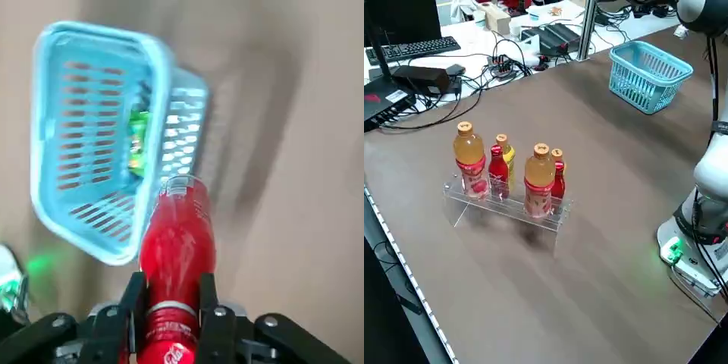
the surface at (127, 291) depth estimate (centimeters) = 12.6
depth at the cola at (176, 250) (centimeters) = 16.7
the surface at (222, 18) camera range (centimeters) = 46.2
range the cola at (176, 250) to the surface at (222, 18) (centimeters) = 42.4
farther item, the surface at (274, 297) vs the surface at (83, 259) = surface at (83, 259)
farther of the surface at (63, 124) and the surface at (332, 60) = surface at (63, 124)
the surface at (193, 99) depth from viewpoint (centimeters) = 45.0
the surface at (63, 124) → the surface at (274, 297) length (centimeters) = 47.0
